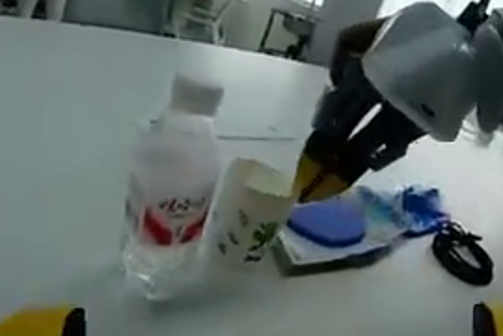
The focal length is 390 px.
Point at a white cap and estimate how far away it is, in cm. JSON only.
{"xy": [194, 96], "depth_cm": 23.0}
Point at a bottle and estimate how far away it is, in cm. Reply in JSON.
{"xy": [177, 159], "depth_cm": 23.8}
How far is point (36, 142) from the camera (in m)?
0.404
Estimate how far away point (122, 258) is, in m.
0.307
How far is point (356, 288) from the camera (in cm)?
38.2
